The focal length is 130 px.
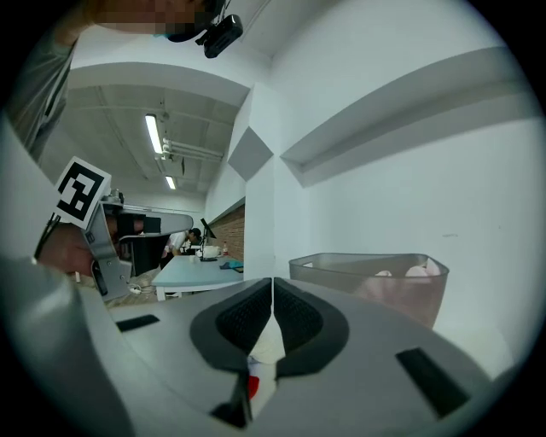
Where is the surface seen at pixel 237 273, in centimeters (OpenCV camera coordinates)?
(-28.6, 46.3, 99.9)

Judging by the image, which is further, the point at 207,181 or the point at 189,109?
the point at 207,181

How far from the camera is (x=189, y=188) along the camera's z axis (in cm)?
436.8

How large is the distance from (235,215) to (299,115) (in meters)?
1.438

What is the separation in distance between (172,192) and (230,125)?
3949 millimetres

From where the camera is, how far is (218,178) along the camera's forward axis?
254.2 centimetres

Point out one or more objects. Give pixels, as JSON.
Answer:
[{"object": "basket", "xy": [376, 282]}]

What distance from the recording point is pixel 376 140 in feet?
1.198

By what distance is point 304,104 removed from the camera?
478mm

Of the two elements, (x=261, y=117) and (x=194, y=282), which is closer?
(x=261, y=117)

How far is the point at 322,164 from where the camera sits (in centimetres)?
59.3

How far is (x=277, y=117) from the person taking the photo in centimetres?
68.2

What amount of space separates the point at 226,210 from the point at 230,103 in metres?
1.251

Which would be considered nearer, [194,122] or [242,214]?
[242,214]

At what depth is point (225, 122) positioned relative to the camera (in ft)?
6.315

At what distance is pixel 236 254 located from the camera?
1586mm

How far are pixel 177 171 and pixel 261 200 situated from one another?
13.086 feet

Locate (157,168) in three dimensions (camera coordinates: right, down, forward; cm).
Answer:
(-344.9, -147.7, 297.4)
